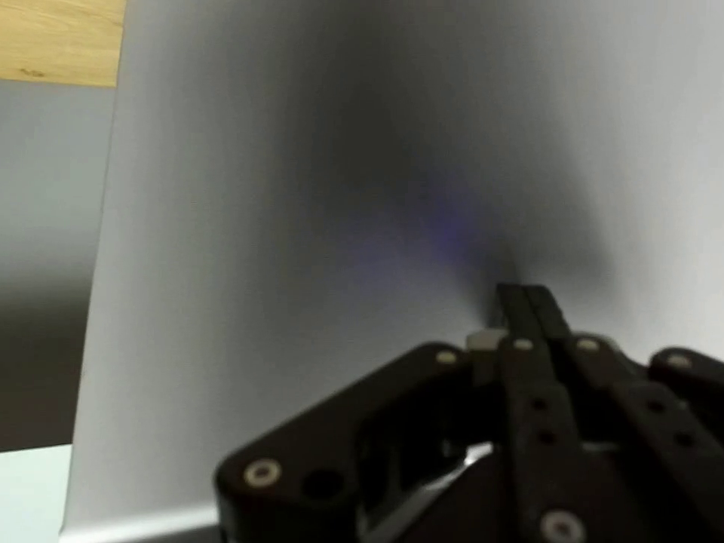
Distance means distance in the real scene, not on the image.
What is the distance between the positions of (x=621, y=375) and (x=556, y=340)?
0.020m

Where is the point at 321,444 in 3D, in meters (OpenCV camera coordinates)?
(-0.007, 0.030, 0.095)

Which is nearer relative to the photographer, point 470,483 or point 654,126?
point 470,483

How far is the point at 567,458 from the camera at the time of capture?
3.25 inches

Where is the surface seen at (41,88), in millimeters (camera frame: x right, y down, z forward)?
(-435, -250, 800)

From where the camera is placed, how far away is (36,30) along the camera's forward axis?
74.0 cm

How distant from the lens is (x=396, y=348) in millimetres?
168

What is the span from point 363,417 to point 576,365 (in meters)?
0.048

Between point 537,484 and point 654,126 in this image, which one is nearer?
point 537,484

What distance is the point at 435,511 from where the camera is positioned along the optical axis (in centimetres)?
8.3

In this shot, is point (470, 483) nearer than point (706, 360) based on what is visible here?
Yes

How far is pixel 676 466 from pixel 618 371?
0.035 m

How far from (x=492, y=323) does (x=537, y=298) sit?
21 millimetres

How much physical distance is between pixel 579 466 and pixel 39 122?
93.8 cm

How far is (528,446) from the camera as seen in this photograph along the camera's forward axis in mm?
85

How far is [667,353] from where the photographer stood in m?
0.116

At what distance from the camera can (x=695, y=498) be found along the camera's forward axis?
0.071 meters

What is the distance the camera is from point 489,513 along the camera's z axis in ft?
0.265

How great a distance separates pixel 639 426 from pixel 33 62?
899 mm

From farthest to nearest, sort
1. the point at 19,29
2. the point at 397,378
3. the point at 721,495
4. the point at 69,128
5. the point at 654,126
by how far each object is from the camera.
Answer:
the point at 69,128 → the point at 19,29 → the point at 654,126 → the point at 397,378 → the point at 721,495

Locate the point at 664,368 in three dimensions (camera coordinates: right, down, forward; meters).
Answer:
(0.064, 0.021, 0.112)

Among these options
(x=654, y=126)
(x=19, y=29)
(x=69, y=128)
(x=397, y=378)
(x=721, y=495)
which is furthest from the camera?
(x=69, y=128)

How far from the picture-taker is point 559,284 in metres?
0.166
